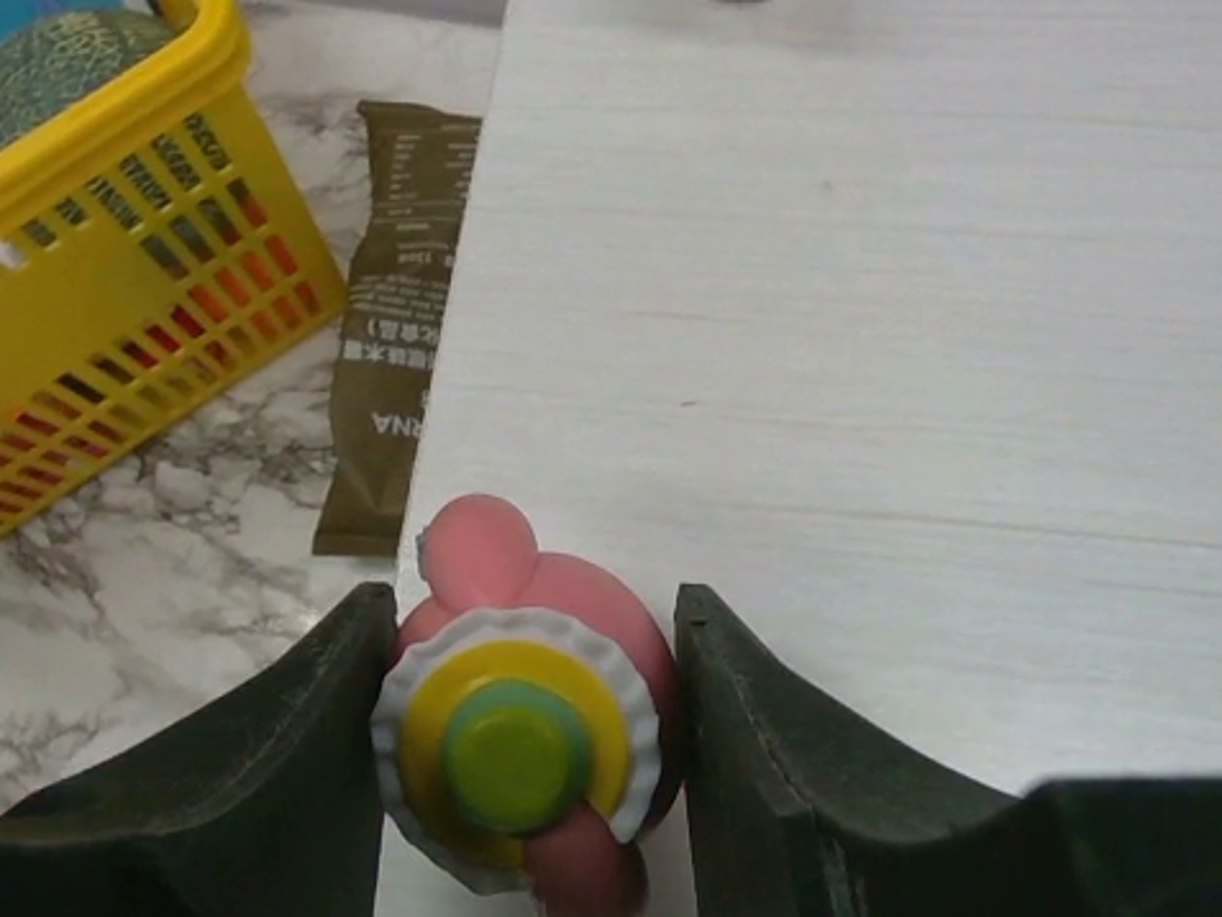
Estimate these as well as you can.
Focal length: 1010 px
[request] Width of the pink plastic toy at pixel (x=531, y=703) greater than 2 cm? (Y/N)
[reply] Y
